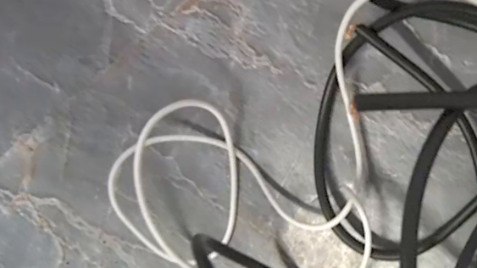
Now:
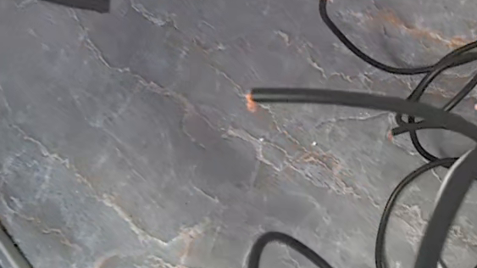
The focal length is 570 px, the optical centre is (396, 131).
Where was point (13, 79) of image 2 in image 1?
out of view
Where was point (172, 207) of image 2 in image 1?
out of view
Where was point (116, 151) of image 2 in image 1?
out of view
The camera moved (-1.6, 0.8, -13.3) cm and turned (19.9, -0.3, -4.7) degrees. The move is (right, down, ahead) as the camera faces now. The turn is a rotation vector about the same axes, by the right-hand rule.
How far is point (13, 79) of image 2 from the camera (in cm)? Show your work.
Same point in image 1: out of view, so can't triangulate
Estimated depth ≈ 40.3 cm
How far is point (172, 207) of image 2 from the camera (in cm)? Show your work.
Same point in image 1: out of view, so can't triangulate
Estimated depth ≈ 33.8 cm
